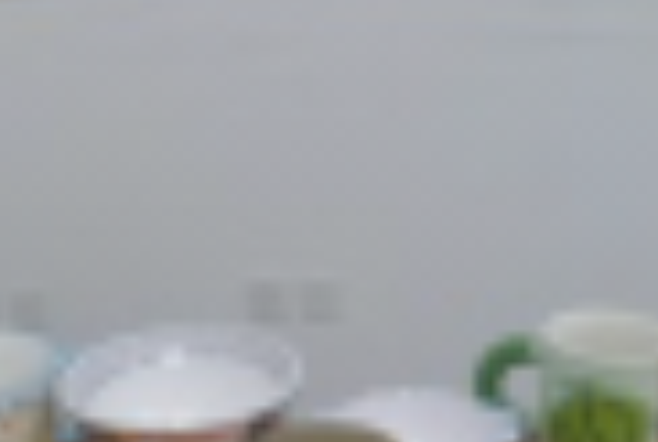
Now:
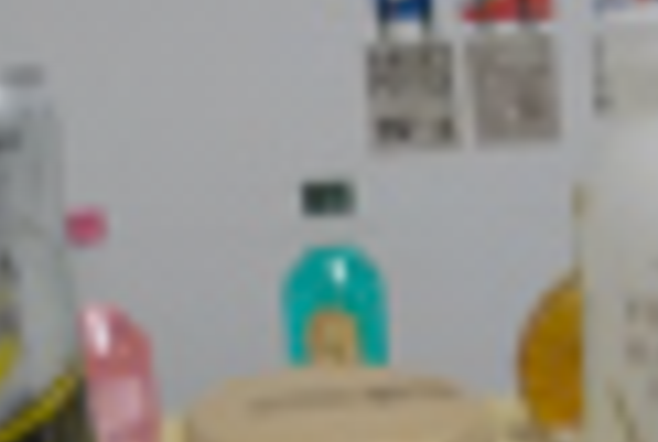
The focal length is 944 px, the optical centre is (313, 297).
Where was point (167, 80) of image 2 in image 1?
out of view
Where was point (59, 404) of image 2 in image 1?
out of view
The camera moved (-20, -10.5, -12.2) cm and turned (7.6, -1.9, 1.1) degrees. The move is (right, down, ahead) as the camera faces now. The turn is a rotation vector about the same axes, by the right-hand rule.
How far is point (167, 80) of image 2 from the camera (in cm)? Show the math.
In image 1: out of view, so can't triangulate
Estimated depth ≈ 202.1 cm
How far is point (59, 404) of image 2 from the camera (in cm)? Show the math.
In image 1: out of view, so can't triangulate
Estimated depth ≈ 22.7 cm
